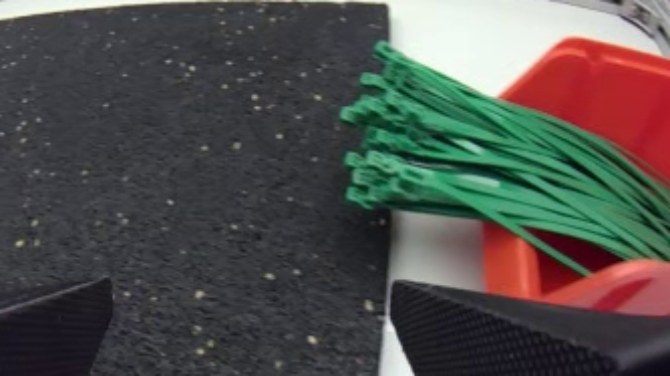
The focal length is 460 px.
The camera sees the surface at (17, 157) at a depth of 0.317 m.
In camera coordinates, the surface at (363, 196) has a depth of 0.229 m.
A string stretched from the surface at (391, 115) to the surface at (363, 196) would measure 0.043 m.
Along the camera's viewing axis, the surface at (387, 288) is 0.266 m out.
The surface at (391, 115) appears at a camera distance of 0.231 m.
